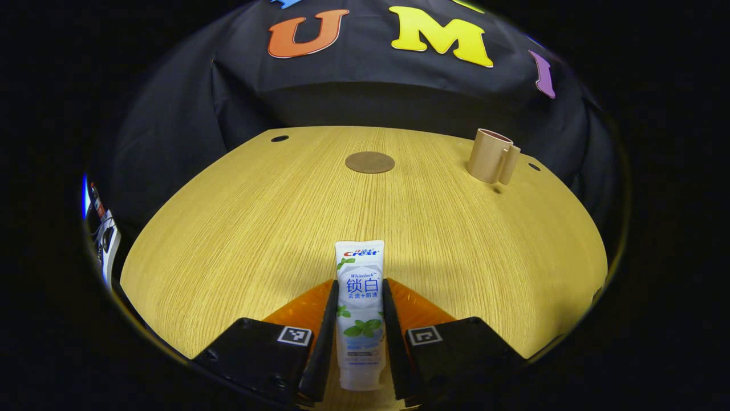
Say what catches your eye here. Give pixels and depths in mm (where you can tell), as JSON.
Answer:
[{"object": "beige cup", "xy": [490, 162]}, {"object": "desk", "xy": [256, 228], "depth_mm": 206}, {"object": "toothpaste", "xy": [359, 308], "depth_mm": 111}, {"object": "round brown coaster", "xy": [369, 162], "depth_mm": 349}]

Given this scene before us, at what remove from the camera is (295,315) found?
0.085m

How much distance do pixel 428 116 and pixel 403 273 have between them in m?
0.545

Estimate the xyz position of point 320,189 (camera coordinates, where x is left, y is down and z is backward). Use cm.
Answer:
(6.4, -3.6, -27.7)

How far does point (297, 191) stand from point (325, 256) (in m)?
0.138

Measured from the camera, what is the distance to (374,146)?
0.414 meters

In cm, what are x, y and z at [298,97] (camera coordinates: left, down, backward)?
(20.8, -41.8, -46.3)

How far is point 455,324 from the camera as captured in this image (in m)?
0.063

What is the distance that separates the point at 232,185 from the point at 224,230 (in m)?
0.133

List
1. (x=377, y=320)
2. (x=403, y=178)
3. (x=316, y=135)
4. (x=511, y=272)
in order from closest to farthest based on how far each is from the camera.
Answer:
1. (x=377, y=320)
2. (x=511, y=272)
3. (x=403, y=178)
4. (x=316, y=135)

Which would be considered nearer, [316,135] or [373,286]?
[373,286]

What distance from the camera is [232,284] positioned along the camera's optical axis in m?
0.143

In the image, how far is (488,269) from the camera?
16.6 cm

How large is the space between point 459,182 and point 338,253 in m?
0.281

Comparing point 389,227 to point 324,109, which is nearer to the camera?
point 389,227

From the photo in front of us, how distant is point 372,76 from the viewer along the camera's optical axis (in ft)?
1.318

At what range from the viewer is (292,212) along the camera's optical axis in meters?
0.235

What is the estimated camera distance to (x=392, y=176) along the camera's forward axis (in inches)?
12.39
